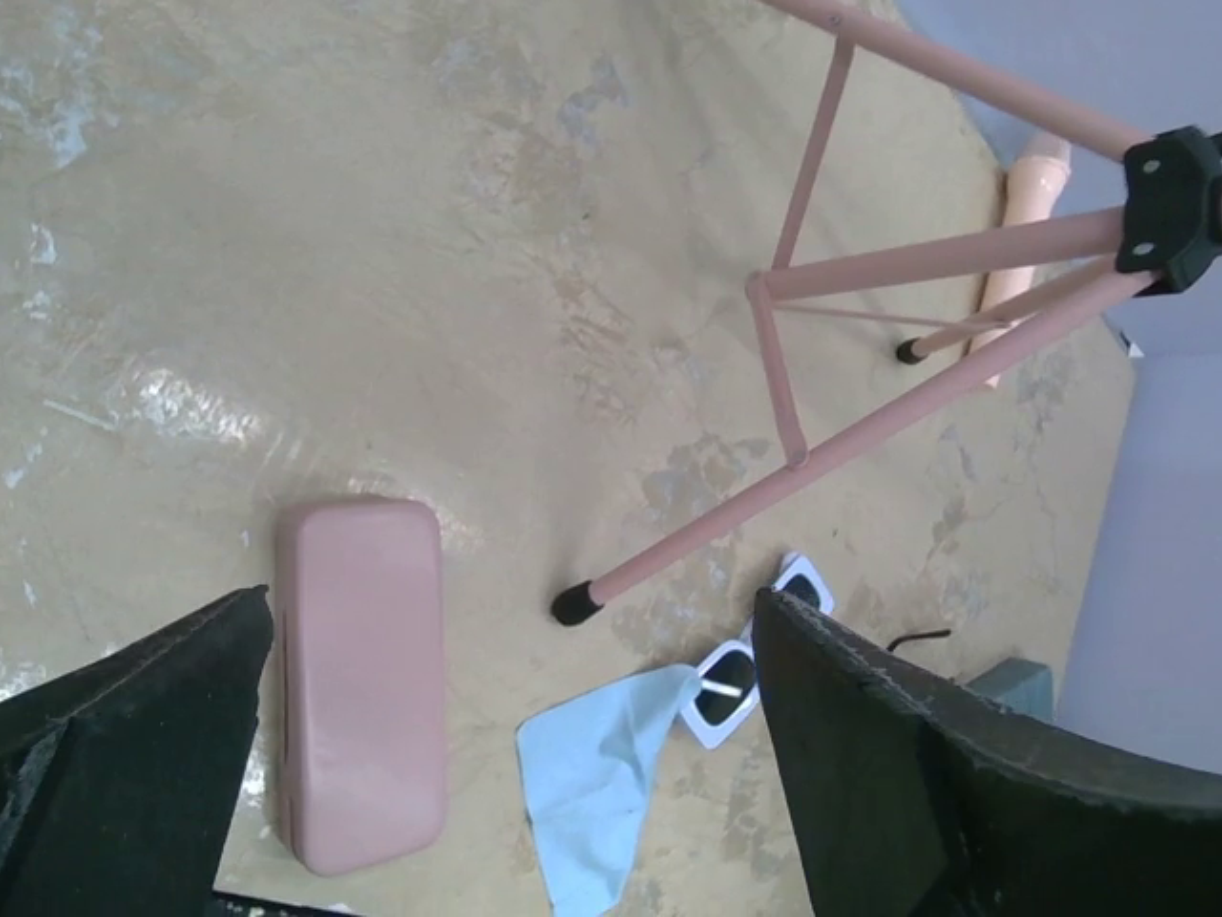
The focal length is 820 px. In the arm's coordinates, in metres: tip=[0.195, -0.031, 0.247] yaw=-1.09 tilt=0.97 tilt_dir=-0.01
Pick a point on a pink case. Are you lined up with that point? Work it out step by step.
Pink case: pixel (359, 545)
Where the gripper would land if it went straight down: (200, 507)
Offset right in the image ≈ 0.059 m
Offset up in the image ≈ -0.016 m
Image right, in the arm's axes = (cos(yaw), sin(yaw)) = (cos(-1.09), sin(-1.09)) = (0.462, -0.887)
Image up, in the arm's axes = (-sin(yaw), cos(yaw)) = (0.887, 0.462)
Move = offset right × image right + offset up × image up = 0.059 × (0.462, -0.887) + (-0.016) × (0.887, 0.462) = (0.013, -0.060) m
Target = tip + move = (0.195, -0.031) + (0.013, -0.060) = (0.208, -0.091) m
Length of the move = √(0.013² + (-0.060)²) = 0.061 m
Lined up (within 0.02 m)? 0.061 ≥ 0.02, so no
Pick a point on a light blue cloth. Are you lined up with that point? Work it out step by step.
Light blue cloth: pixel (590, 744)
Where the gripper would land if it went straight down: (200, 507)
Offset right in the image ≈ 0.211 m
Offset up in the image ≈ -0.144 m
Image right, in the arm's axes = (cos(yaw), sin(yaw)) = (cos(-1.09), sin(-1.09)) = (0.462, -0.887)
Image up, in the arm's axes = (-sin(yaw), cos(yaw)) = (0.887, 0.462)
Move = offset right × image right + offset up × image up = 0.211 × (0.462, -0.887) + (-0.144) × (0.887, 0.462) = (-0.030, -0.254) m
Target = tip + move = (0.195, -0.031) + (-0.030, -0.254) = (0.165, -0.285) m
Length of the move = √((-0.030)² + (-0.254)²) = 0.256 m
Lined up (within 0.02 m)? 0.256 ≥ 0.02, so no
